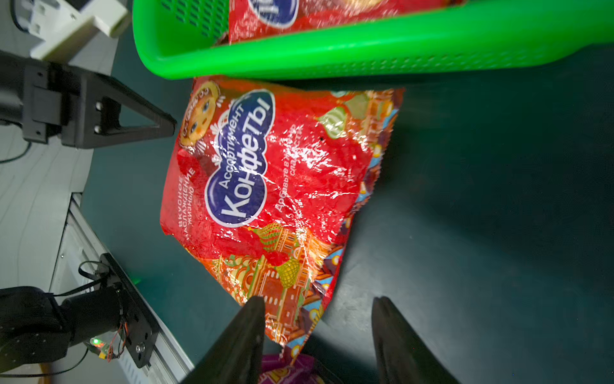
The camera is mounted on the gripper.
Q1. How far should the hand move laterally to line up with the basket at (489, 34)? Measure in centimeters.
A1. 7.3 cm to the right.

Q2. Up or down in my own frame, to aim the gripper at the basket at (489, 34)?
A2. Up.

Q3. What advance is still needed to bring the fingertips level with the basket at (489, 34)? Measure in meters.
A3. 0.050 m.

